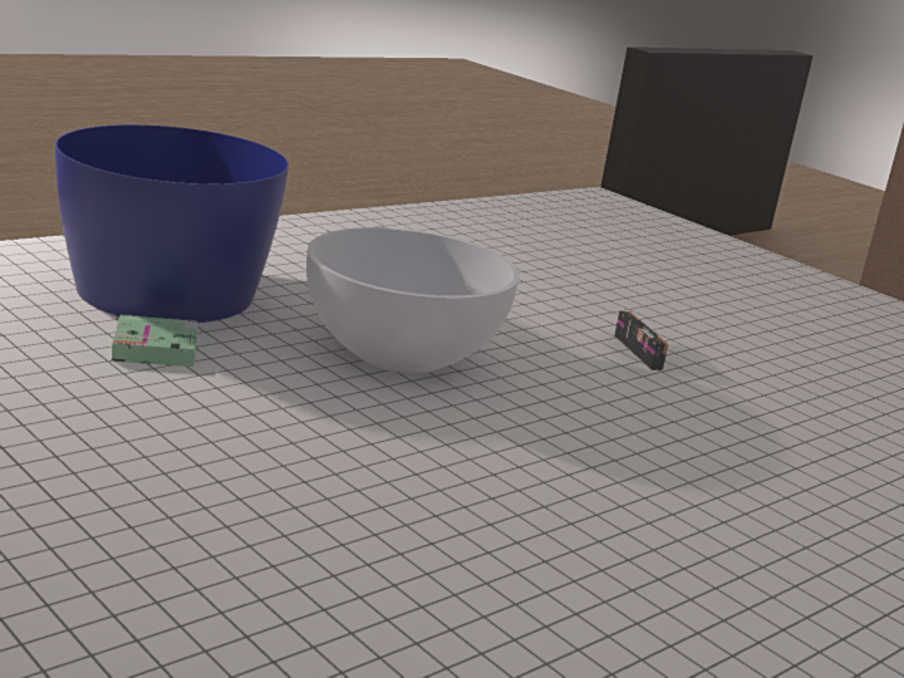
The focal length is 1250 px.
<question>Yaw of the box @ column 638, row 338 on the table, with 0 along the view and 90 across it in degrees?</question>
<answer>about 21°</answer>
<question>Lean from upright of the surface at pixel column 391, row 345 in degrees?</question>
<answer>about 32°</answer>
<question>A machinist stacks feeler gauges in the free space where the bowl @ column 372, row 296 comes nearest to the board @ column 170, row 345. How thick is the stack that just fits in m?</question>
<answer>about 0.095 metres</answer>
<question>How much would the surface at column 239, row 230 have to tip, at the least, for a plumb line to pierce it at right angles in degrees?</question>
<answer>about 82°</answer>
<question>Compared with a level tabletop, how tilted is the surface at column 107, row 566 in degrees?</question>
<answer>about 0°</answer>
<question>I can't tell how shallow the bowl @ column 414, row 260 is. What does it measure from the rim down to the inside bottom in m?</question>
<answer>about 0.084 metres</answer>
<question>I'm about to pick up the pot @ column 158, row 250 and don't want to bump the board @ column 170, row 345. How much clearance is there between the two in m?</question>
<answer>about 0.022 metres</answer>
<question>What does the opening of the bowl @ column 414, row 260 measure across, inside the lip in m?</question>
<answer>about 0.167 metres</answer>
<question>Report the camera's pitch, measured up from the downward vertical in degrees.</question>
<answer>about 69°</answer>
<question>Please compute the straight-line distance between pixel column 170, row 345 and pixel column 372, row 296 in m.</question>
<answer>about 0.165 metres</answer>
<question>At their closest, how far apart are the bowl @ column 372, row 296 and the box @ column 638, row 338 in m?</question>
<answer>about 0.144 metres</answer>
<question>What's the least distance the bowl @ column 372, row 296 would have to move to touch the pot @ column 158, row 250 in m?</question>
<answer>about 0.047 metres</answer>
